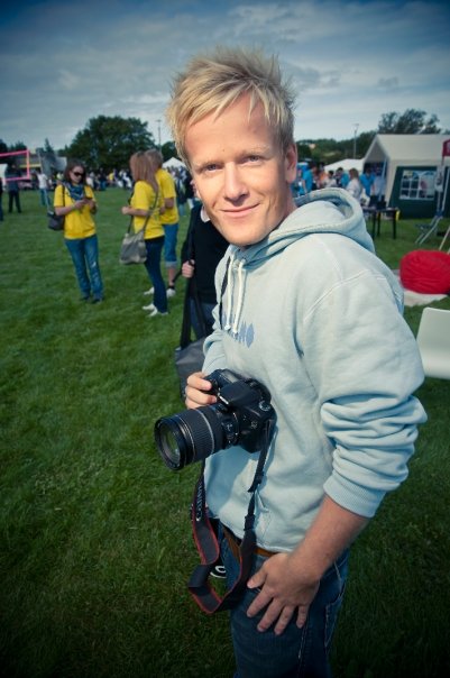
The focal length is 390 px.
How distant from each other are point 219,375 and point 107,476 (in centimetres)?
240

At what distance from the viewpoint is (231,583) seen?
57.4 inches

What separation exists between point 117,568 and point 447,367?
3.19 meters

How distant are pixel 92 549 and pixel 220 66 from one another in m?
2.85

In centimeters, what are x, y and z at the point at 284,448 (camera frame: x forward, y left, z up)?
(115, -18, -33)

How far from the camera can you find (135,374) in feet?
16.2

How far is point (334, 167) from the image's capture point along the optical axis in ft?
122

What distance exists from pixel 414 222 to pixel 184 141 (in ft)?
65.0

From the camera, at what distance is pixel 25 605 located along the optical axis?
2.32 m

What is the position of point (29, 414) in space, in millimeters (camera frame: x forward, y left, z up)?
(4145, 2089, -810)

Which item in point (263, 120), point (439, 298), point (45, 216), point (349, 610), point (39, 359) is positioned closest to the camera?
point (263, 120)

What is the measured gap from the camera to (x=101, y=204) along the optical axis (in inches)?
1041

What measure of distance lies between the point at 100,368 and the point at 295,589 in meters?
4.46

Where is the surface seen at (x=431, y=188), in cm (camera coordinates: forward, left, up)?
(1925, -1026, 750)

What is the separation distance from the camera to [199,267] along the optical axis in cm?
408

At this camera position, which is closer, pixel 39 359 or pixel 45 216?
pixel 39 359

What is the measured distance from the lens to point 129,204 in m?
6.15

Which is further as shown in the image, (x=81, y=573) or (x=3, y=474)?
(x=3, y=474)

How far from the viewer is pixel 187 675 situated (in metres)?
2.02

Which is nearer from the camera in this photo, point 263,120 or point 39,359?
point 263,120

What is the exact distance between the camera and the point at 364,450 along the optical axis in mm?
914

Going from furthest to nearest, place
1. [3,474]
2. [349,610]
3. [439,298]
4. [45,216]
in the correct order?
[45,216] > [439,298] > [3,474] > [349,610]

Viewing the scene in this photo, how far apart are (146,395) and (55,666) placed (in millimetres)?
2626
